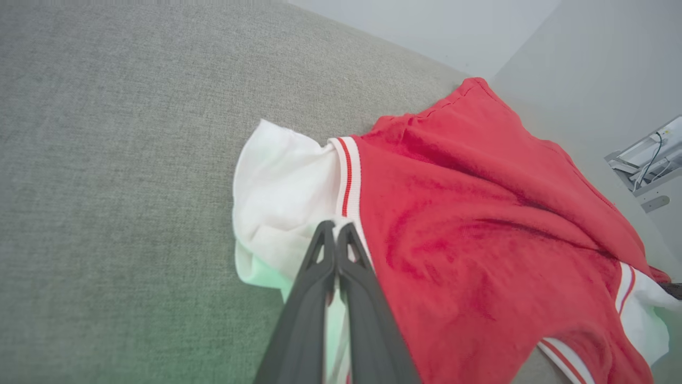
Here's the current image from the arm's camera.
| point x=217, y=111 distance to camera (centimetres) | 16.0 |
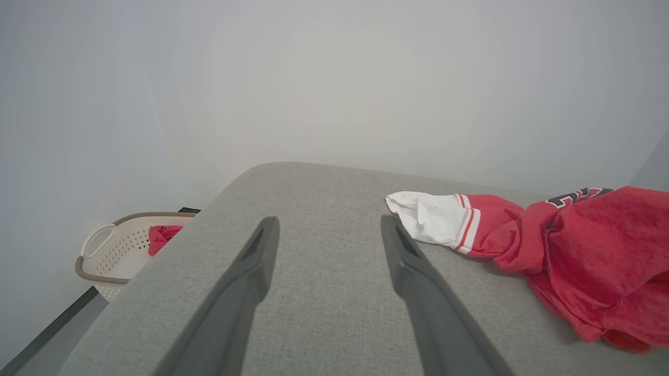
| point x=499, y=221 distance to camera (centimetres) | 33.0 |
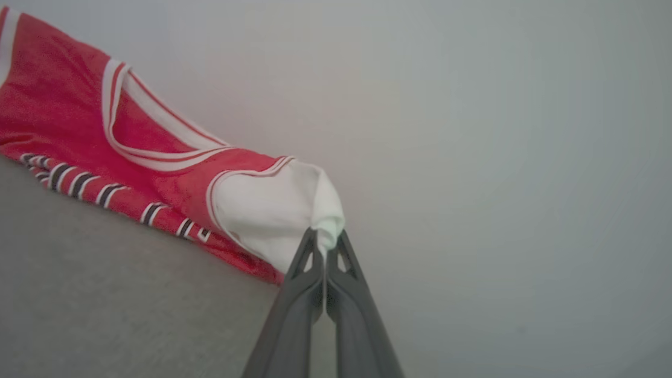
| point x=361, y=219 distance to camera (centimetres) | 30.7 |
